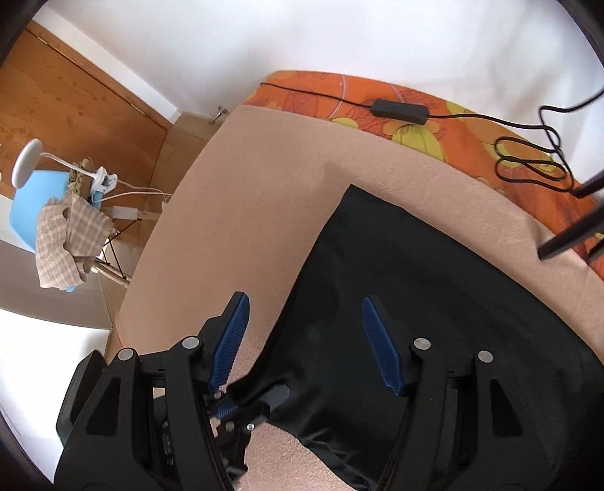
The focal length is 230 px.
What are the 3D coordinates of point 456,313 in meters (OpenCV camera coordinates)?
(0.117, 0.056, 0.142)

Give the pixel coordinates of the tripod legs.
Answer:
(570, 234)

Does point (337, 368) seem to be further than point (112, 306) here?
No

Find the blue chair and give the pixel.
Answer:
(34, 204)

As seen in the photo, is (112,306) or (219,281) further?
(112,306)

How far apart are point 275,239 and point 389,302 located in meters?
0.122

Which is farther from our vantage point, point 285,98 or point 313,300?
point 285,98

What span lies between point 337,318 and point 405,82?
0.290 meters

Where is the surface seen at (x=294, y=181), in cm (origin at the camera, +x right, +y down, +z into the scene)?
(-0.8, -6.1, 24.0)

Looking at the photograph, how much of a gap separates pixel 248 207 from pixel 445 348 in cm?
23.7

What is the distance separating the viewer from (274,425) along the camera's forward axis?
0.171m

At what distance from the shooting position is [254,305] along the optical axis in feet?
0.718

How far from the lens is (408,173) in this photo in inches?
7.54

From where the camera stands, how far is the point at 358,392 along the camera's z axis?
6.05 inches

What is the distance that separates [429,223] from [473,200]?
0.049 meters

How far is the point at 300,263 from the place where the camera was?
0.693ft

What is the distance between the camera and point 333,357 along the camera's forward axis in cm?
17.0

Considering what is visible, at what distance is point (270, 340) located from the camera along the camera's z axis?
0.652 feet

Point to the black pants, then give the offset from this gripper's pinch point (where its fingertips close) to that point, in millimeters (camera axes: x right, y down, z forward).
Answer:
[434,302], offset (99, 11, 23)

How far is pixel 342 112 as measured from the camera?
10.10 inches
